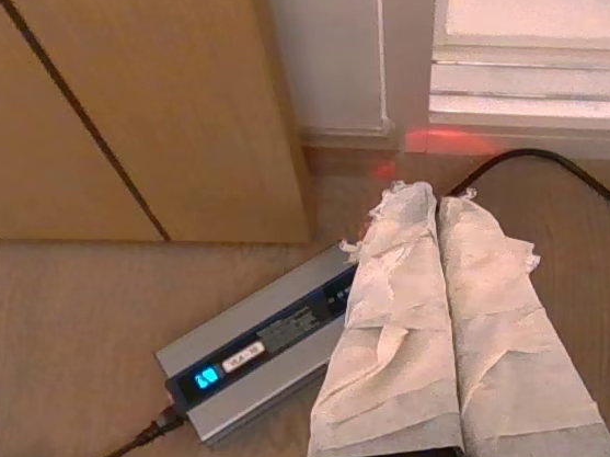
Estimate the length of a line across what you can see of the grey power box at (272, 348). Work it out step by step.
True span ≈ 10.4 cm
Edge pixels: (243, 300), (297, 388)
Span in the image = √((297 − 243)² + (388 − 300)²) = 103 px
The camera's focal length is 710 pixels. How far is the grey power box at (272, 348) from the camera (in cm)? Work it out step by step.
Distance = focal length × true span / span in the image = 710 × 10.4 / 103 = 71.7 cm
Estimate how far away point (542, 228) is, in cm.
79.6
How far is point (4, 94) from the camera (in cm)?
55.0
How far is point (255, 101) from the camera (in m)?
0.55
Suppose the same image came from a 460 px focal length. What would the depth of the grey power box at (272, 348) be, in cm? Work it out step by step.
Distance = focal length × true span / span in the image = 460 × 10.4 / 103 = 46.4 cm
